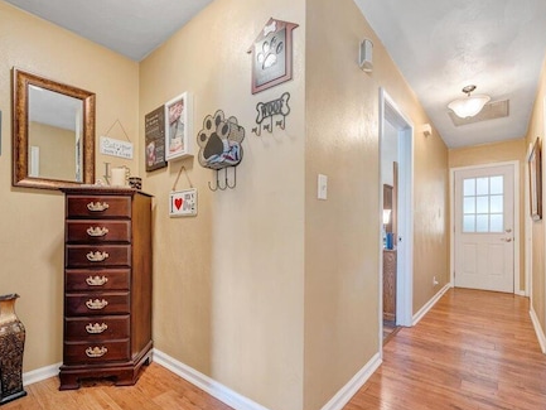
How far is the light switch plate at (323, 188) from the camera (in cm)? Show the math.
Opposite edges: (322, 174), (321, 200)
Physical size ≈ 13.4 cm
Size in pixels = √((322 − 321)² + (200 − 174)²) = 26 px
Focal length ≈ 280 px
Depth = focal length × physical size ÷ size in pixels = 280 × 13.4 ÷ 26 = 144.3 cm
